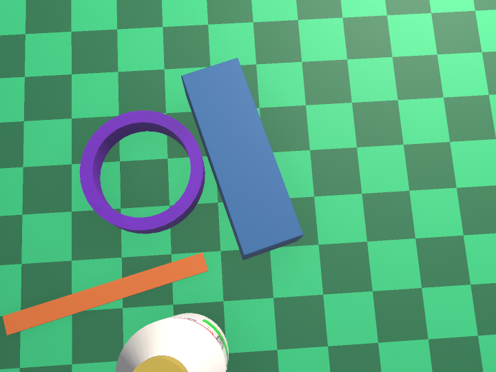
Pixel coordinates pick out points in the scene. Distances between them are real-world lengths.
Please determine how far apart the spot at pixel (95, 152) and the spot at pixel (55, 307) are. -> approx. 12.4 cm
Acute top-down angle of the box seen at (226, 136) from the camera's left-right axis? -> approx. 71 degrees
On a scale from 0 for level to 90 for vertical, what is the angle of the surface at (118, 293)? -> approx. 0 degrees
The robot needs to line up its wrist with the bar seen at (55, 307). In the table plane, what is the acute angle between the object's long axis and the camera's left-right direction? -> approx. 18 degrees
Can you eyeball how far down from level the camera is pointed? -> approx. 78 degrees
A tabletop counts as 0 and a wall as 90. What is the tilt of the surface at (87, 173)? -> approx. 0 degrees
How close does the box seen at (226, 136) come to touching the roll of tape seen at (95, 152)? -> approx. 0.4 cm
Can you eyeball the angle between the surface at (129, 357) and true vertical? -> approx. 29 degrees
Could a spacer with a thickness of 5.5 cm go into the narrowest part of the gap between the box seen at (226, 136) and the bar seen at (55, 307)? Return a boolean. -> false
